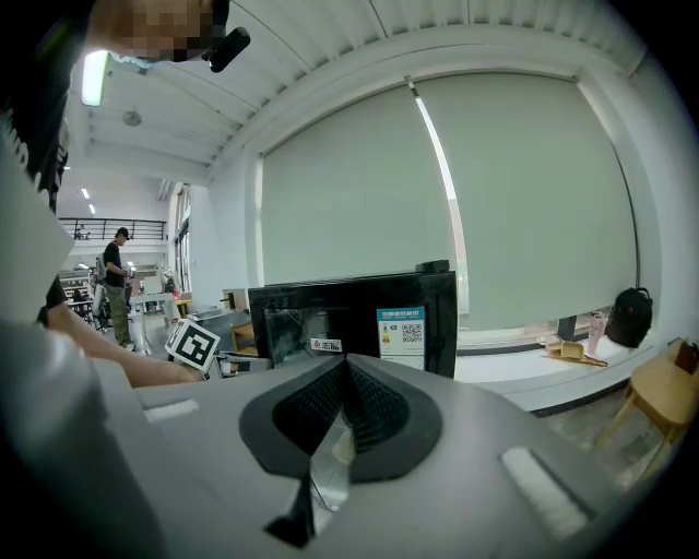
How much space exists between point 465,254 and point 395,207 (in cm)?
52.8

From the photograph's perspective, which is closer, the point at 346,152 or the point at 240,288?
the point at 346,152

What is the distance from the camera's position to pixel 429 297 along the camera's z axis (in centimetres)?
20.2

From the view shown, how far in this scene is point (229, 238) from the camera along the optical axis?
62.52 inches

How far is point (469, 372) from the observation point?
0.757m

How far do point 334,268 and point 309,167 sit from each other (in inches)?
36.43

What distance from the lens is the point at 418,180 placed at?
0.935 meters

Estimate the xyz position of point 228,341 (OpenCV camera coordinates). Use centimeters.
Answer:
(-100.5, 55.9, 118.1)

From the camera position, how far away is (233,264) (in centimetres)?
157.6

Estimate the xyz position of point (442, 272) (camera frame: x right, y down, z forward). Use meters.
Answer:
(0.124, -0.004, 0.196)

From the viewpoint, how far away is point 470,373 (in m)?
0.745

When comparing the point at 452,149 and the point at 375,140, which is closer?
the point at 452,149

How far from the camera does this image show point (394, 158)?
3.220 feet

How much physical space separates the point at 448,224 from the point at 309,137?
56.61 inches

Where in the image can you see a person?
(115, 278)

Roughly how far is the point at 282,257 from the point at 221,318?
760 mm

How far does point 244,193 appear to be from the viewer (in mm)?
1436

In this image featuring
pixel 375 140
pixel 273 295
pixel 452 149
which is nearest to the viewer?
pixel 273 295
